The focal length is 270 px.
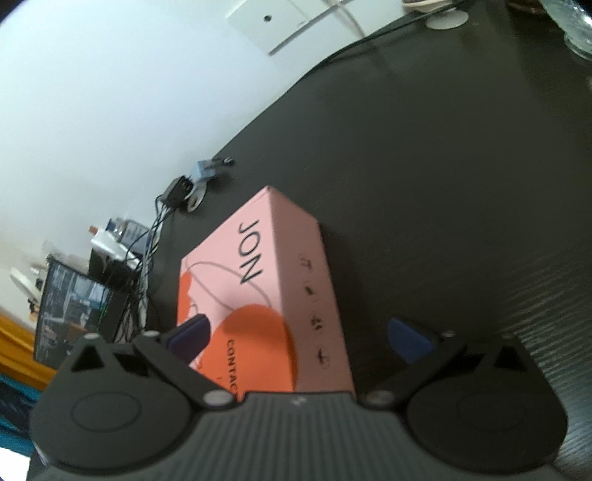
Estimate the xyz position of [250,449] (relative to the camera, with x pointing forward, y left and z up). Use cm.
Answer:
(4.0, 0.9, -3.7)

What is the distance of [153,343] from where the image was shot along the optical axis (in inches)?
3.15

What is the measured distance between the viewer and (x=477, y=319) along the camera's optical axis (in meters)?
0.124

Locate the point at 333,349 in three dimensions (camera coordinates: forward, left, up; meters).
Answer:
(0.163, -0.023, -0.062)

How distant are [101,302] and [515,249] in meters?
0.781

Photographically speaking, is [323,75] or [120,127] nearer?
[323,75]

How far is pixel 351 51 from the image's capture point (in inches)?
12.36

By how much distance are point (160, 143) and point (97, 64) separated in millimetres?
216

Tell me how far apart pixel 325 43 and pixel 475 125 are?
29.1 centimetres

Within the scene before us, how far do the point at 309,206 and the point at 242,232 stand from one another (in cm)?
8.6

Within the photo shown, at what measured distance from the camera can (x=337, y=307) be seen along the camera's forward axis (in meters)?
0.190

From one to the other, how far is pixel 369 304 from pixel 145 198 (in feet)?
1.998

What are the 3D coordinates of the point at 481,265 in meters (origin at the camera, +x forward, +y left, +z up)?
(0.133, -0.107, -0.009)

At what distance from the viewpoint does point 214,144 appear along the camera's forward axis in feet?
1.579

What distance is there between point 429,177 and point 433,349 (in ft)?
0.447

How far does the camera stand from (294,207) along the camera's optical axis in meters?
0.211

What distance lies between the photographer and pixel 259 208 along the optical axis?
186mm

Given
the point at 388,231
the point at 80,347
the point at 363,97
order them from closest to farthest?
the point at 80,347 < the point at 388,231 < the point at 363,97

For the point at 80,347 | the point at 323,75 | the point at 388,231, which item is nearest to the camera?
the point at 80,347

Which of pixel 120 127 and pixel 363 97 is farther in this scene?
pixel 120 127

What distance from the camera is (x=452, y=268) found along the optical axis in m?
0.145

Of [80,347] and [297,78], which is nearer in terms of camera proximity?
[80,347]

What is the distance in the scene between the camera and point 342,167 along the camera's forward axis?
23.9 centimetres
